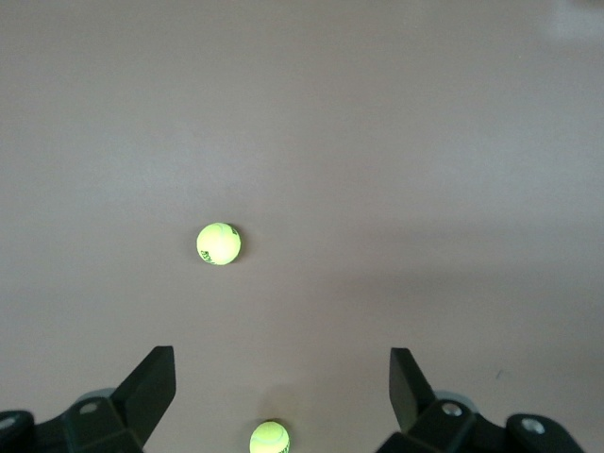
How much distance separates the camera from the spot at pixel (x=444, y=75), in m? Its depth is about 0.60 metres.
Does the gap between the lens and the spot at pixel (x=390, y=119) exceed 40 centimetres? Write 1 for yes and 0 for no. 1
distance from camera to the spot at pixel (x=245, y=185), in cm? Roughly 61 centimetres from the viewpoint.
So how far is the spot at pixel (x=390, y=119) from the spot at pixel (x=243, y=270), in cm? About 35 centimetres.
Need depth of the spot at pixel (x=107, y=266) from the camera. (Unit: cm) About 62 centimetres from the camera.
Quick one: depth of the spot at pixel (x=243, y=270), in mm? I'd say 627 millimetres.
